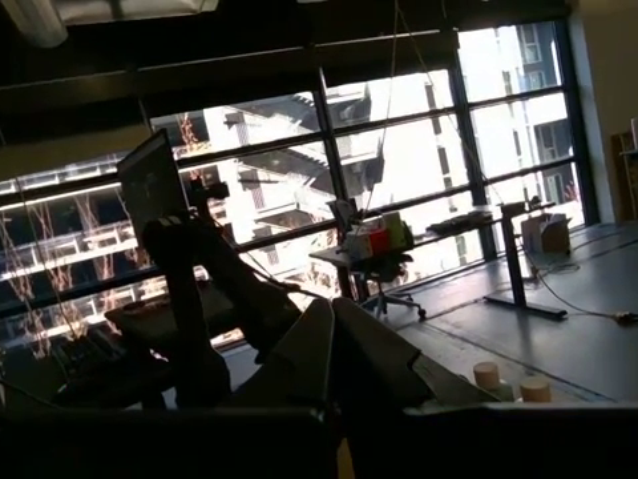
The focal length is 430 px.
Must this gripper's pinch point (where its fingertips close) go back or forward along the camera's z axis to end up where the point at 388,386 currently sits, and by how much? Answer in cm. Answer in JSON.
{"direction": "back", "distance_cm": 4.6}

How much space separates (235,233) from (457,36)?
2.944 m

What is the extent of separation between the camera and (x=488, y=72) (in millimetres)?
4543

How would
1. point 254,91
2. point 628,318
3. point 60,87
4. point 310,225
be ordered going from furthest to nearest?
point 310,225
point 254,91
point 60,87
point 628,318

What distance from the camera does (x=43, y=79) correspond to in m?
2.990

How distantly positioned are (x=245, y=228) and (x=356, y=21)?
2.069 m

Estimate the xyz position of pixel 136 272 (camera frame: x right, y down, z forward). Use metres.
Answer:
(-1.490, 0.265, 3.416)

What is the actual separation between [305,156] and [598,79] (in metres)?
3.285

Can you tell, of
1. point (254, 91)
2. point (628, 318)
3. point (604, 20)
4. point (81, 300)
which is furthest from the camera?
point (604, 20)

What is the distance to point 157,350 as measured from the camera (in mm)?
1071

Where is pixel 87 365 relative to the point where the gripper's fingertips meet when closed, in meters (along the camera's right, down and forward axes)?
(-0.609, 0.309, 0.971)

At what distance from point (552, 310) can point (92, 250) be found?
3.481 m

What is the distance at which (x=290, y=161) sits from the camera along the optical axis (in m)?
3.822

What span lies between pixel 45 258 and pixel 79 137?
0.974m

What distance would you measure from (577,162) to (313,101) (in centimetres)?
321.3

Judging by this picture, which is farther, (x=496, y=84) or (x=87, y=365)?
(x=496, y=84)

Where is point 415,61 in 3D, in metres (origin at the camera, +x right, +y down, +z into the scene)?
(0.922, -1.709, 4.171)

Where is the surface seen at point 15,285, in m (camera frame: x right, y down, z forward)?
(-2.336, 0.353, 3.155)

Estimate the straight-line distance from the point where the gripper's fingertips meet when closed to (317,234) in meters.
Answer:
3.812

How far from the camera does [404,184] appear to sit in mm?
4280

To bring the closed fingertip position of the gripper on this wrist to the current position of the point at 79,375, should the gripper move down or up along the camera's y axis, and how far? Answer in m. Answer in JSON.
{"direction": "down", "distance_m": 0.316}

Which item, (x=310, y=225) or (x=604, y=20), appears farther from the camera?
(x=604, y=20)

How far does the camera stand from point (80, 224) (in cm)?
326.3

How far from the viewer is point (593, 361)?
241.0 centimetres

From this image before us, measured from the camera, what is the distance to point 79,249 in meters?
3.273

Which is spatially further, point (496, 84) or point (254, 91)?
point (496, 84)

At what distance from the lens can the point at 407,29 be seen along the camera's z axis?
402.1cm
